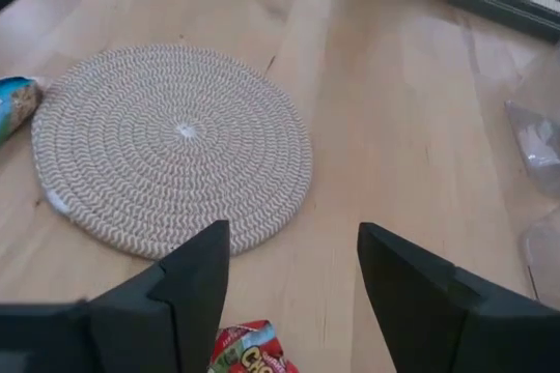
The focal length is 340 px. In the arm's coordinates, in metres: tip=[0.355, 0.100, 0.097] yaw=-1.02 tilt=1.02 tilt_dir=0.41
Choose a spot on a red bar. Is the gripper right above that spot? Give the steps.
Red bar: at (248, 350)
Where the gripper would land: (246, 318)
Gap right in the image ≈ 0.001 m
Gap up in the image ≈ -0.015 m
Image right, in the arm's axes = (cos(yaw), sin(yaw)) = (cos(-1.02), sin(-1.02)) = (0.523, -0.852)
Image up, in the arm's axes = (-sin(yaw), cos(yaw)) = (0.852, 0.523)
Move = gap right * image right + gap up * image up = 0.001 * (0.523, -0.852) + (-0.015) * (0.852, 0.523) = (-0.012, -0.009) m
New position = tip + move = (0.355, 0.100) + (-0.012, -0.009) = (0.343, 0.091) m
Distance to move = sqrt((-0.012)^2 + (-0.009)^2) = 0.015 m
Lined up (within 0.02 m)? 0.015 < 0.02, so yes
